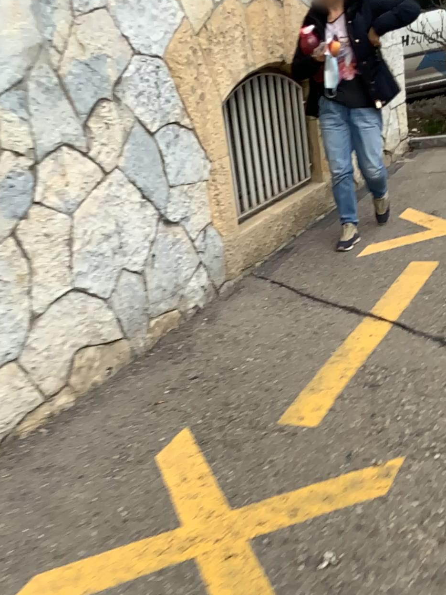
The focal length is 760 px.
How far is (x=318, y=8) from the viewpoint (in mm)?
4192

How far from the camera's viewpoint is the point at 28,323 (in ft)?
9.11

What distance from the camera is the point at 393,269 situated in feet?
13.1

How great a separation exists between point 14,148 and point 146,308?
1.02 metres

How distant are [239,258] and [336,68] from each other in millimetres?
1155

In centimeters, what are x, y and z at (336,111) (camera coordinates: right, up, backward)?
(63, 103, -429)

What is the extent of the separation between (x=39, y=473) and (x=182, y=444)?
1.61ft

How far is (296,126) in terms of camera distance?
503cm

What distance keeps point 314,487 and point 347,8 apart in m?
2.93

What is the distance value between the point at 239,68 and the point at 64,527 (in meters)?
2.84

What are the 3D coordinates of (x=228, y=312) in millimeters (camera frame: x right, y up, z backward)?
(29, -74, -3718)

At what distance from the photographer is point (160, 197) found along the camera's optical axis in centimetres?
354

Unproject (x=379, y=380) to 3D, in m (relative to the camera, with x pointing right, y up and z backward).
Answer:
(0.58, -0.31, -2.80)

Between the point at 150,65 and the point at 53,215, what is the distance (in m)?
0.96

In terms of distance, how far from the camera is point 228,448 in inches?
98.9

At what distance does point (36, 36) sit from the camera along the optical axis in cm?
278

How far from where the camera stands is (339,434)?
8.14ft

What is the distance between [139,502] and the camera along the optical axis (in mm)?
2296
